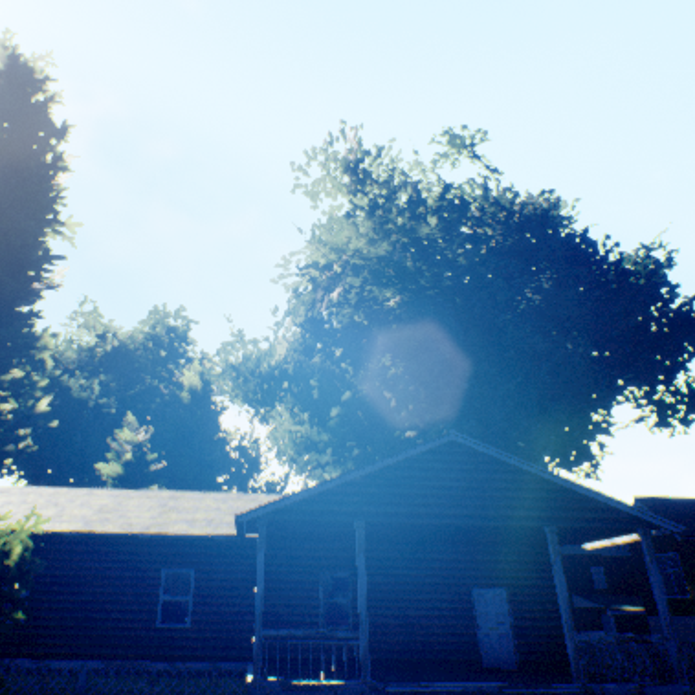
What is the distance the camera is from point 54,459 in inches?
2131

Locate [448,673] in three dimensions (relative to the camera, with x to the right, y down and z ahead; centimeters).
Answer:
(267, 893, 1791)

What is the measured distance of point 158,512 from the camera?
68.3 ft

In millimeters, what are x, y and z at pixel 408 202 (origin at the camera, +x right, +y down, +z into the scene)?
(3329, -8328, 33018)

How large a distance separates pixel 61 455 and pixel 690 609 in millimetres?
49248

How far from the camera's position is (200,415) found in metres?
60.3

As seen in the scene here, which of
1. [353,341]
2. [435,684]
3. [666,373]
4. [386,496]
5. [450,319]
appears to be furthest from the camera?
[666,373]

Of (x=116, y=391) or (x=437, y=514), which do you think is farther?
(x=116, y=391)

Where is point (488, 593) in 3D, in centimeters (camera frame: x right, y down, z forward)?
(441, 777, 2062)

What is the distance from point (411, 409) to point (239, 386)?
1123 cm

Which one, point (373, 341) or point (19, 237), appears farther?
point (373, 341)

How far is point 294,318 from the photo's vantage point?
106ft

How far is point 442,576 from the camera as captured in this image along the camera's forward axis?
20479mm

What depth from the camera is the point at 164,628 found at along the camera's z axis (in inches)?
729

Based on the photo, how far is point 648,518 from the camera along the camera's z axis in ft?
54.1

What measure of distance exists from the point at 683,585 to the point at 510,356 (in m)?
15.4

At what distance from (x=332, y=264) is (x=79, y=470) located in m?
38.6

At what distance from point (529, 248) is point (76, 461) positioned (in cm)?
4526

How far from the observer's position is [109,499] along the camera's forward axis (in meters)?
22.4

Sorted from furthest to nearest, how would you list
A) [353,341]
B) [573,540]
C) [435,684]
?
[353,341]
[573,540]
[435,684]

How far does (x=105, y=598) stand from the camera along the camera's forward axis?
18.5 metres

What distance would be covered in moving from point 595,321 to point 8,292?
117 ft

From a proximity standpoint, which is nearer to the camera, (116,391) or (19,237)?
(19,237)
